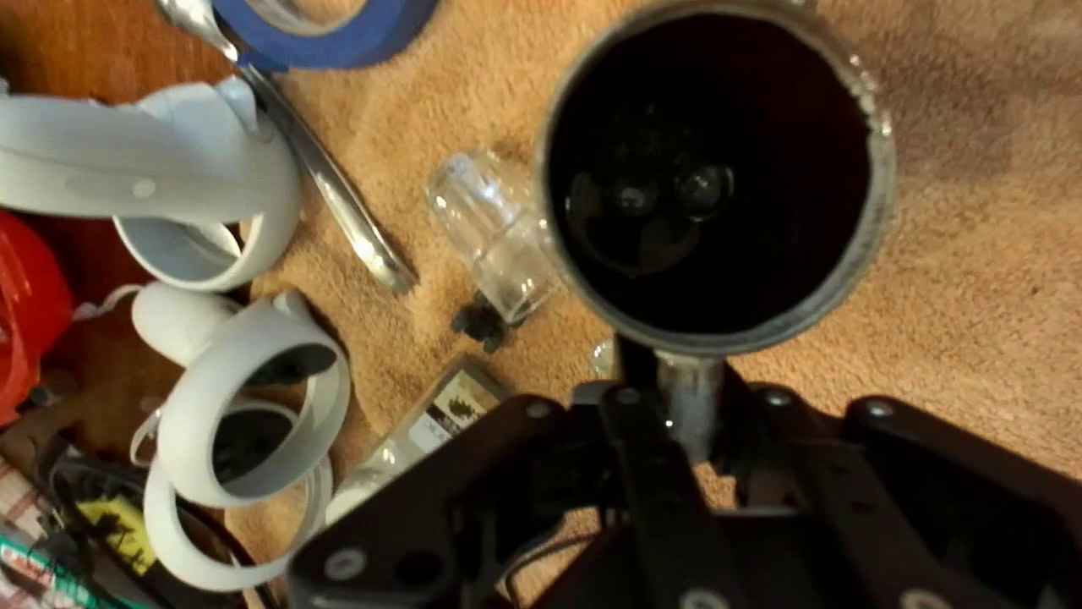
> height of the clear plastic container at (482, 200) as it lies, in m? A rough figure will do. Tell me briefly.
It's 0.04 m tall.
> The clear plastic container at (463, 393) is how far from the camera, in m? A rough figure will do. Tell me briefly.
I'd say 0.29 m.
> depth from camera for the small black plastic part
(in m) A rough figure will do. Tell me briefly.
Roughly 0.29 m from the viewpoint.
